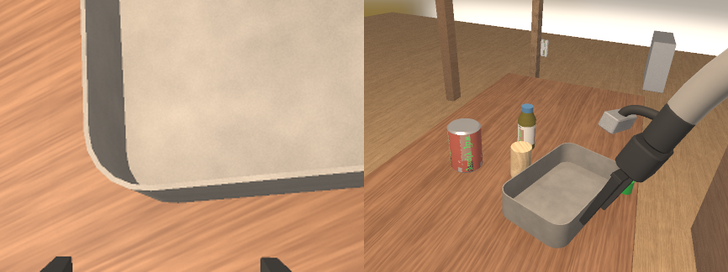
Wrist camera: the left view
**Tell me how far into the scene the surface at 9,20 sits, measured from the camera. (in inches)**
around 11.1 inches

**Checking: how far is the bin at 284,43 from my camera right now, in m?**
around 0.242 meters

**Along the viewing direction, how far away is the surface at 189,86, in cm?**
around 24.6 centimeters

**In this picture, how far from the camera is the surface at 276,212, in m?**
around 0.225 meters

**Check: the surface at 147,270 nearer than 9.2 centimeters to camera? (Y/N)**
N

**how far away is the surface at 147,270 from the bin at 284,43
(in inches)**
around 5.6 inches

